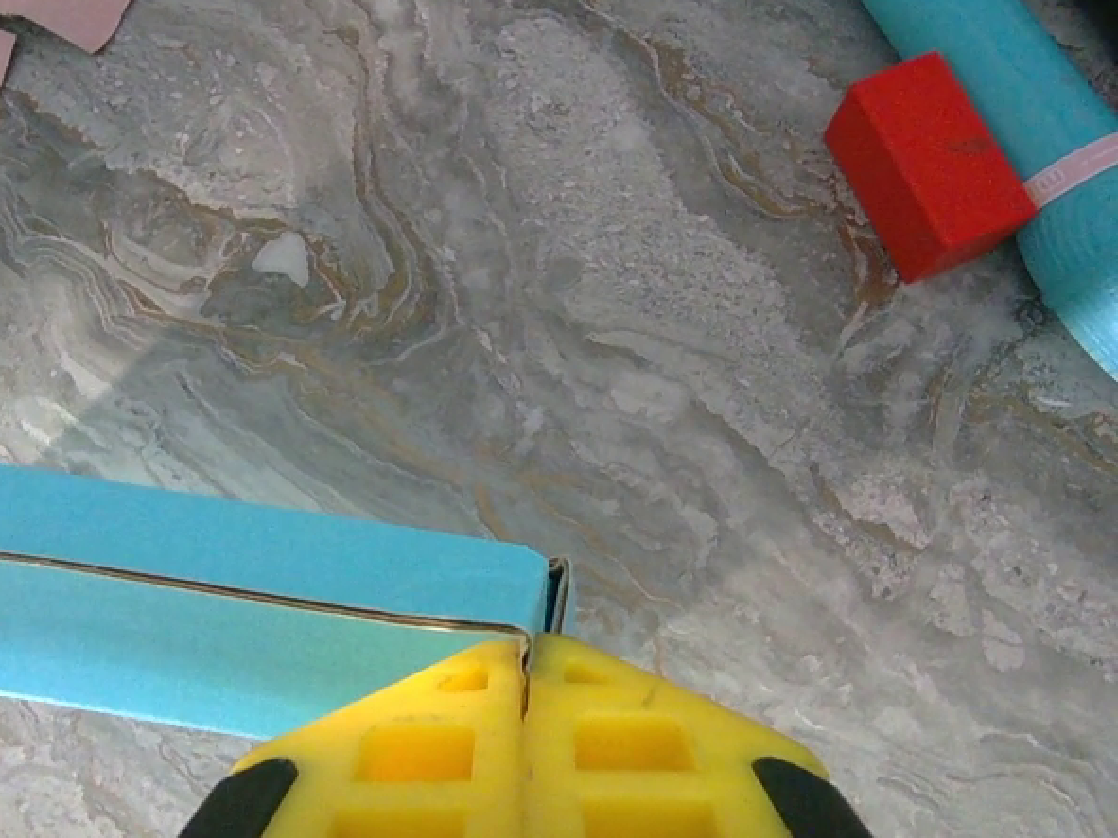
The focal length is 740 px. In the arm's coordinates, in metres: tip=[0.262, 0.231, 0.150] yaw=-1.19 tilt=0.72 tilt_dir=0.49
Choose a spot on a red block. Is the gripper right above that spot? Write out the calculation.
Red block: pixel (929, 163)
Spot straight below the gripper: (564, 636)
Gap right in the image ≈ 0.113 m
Gap up in the image ≈ 0.132 m
Image right, in the arm's axes = (cos(yaw), sin(yaw)) = (cos(-1.19), sin(-1.19)) = (0.372, -0.928)
Image up, in the arm's axes = (-sin(yaw), cos(yaw)) = (0.928, 0.372)
Move = gap right × image right + gap up × image up = 0.113 × (0.372, -0.928) + 0.132 × (0.928, 0.372) = (0.165, -0.056) m
Goal = tip + move = (0.262, 0.231) + (0.165, -0.056) = (0.427, 0.175) m
Distance to move = √(0.165² + (-0.056)²) = 0.174 m
Lined up (within 0.02 m)? 0.174 ≥ 0.02, so no
